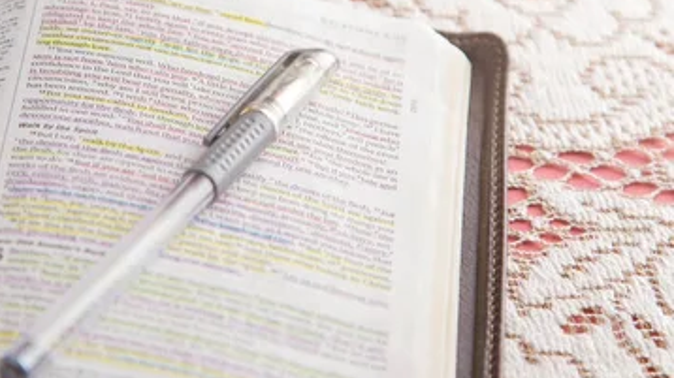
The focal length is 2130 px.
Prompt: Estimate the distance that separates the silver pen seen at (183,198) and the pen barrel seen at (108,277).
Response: 3.4 cm

